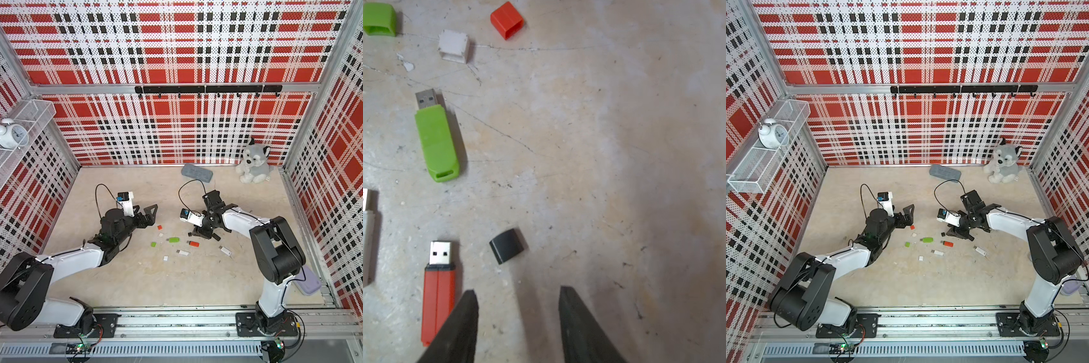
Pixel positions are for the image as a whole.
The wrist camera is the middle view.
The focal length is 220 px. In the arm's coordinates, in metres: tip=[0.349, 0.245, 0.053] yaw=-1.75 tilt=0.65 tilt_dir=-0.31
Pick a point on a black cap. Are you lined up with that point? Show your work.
Black cap: at (506, 245)
Spot straight below the gripper: (511, 284)
Gap right in the picture: about -0.003 m
Gap up in the picture: about 0.022 m
Picture right, in the arm's axes = (cos(yaw), sin(yaw)) = (cos(-1.75), sin(-1.75)) = (-0.178, -0.984)
Picture up, in the arm's axes = (-sin(yaw), cos(yaw)) = (0.984, -0.178)
Move = gap right * picture right + gap up * picture up = -0.003 * (-0.178, -0.984) + 0.022 * (0.984, -0.178) = (0.022, -0.001) m
Goal = tip + move = (0.349, 0.245) + (0.022, -0.001) = (0.371, 0.244) m
Length of the move = sqrt(0.022^2 + (-0.001)^2) = 0.022 m
Lined up (within 0.02 m)? 0.022 >= 0.02, so no
